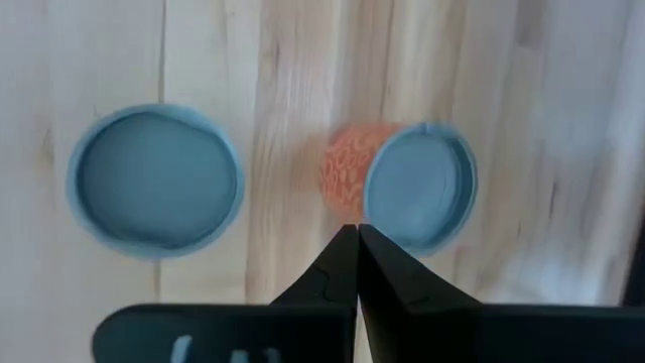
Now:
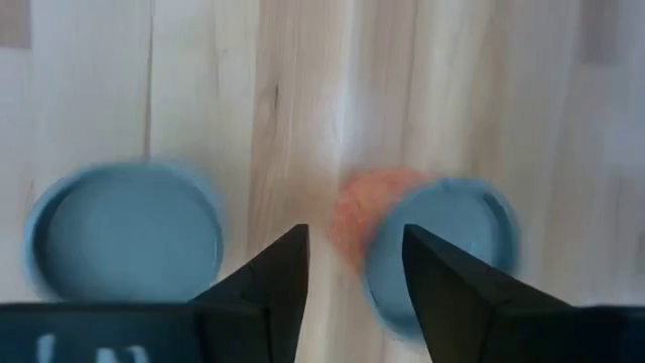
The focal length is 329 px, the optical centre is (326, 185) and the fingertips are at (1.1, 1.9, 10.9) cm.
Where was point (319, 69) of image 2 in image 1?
[315, 34]
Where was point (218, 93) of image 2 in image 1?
[226, 51]
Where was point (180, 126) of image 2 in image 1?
[192, 80]
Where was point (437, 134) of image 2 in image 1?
[409, 93]
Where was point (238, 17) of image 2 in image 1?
out of view
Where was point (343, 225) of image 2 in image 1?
[333, 170]
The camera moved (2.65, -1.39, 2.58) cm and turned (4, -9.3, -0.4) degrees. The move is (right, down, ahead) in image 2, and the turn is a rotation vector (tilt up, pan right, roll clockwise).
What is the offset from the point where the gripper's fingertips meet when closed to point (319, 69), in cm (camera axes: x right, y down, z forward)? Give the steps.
In image 1: (315, 34)
Lens distortion: small
Without the rotation = (315, 34) rotated by (-4, 9.3, 0.4) degrees = (369, 60)
Disparity in x = 369 - 319 = 50 px
Pixels from centre = 369 - 326 = 43 px
Depth = (focal length * move right - pixels from centre * move ahead) / disparity = (329 * 2.65 - 43 * 2.58) / 50 = (871.85 - 110.94) / 50 = 760.91 / 50 = 15.2 cm
Right of the camera = (x - centre x) * depth / focal length = (319 - 326) * 15.2 / 329 = -0.3 cm
Down from the camera = (y - centre y) * depth / focal length = (69 - 185) * 15.2 / 329 = -5.4 cm
From the fingertips = (right, down, depth) - fingertips = (-0.3, -5.4, 15.2) - (1.1, 1.9, 10.9) = (-1.4, -7.3, 4.3) cm
Between the fingers? no
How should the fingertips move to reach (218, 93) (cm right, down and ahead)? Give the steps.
In image 1: (226, 51)
Lens distortion: small
Without the rotation = (226, 51) rotated by (-4, 9.3, 0.4) degrees = (285, 81)
Disparity in x = 285 - 218 = 67 px
Pixels from centre = 285 - 326 = -41 px
Depth = (focal length * move right - pixels from centre * move ahead) / disparity = (329 * 2.65 - (-41) * 2.58) / 67 = (871.85 - (-105.78)) / 67 = 977.63 / 67 = 14.6 cm
Right of the camera = (x - centre x) * depth / focal length = (218 - 326) * 14.6 / 329 = -4.8 cm
Down from the camera = (y - centre y) * depth / focal length = (93 - 185) * 14.6 / 329 = -4.1 cm
From the fingertips = (right, down, depth) - fingertips = (-4.8, -4.1, 14.6) - (1.1, 1.9, 10.9) = (-5.9, -6.0, 3.7) cm
Between the fingers? no
